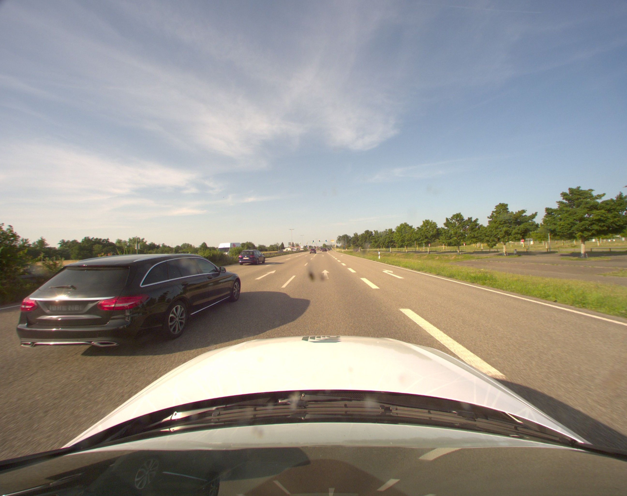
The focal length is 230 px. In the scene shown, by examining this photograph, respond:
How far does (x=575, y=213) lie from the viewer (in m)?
26.7

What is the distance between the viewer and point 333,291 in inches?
318

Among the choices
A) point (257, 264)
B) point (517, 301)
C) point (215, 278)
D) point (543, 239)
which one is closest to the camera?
point (215, 278)

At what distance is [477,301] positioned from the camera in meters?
6.38

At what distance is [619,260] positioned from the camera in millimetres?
23957

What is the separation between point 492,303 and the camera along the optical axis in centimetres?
616

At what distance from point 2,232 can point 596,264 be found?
3932 centimetres

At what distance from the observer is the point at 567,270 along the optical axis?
20.8 m

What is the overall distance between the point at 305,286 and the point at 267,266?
10904 millimetres

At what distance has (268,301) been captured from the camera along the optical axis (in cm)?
669

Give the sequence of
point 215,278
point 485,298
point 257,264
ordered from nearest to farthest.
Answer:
point 215,278
point 485,298
point 257,264

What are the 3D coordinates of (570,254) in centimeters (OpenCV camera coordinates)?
(3581, 108, 3332)

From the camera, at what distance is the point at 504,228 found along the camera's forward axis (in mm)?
34667

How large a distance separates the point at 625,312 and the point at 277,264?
66.3ft

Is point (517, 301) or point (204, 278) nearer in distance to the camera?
point (204, 278)

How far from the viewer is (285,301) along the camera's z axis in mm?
6771

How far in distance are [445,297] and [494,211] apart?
3857 cm

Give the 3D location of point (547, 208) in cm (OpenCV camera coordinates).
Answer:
(2880, -474, 2941)

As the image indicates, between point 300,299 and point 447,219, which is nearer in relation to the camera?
point 300,299

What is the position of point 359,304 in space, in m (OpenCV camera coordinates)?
(1.10, 1.50, 6.15)

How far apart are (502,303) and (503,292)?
74.0 inches

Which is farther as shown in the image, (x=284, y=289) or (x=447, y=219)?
(x=447, y=219)

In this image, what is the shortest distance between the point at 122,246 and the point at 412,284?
13826mm
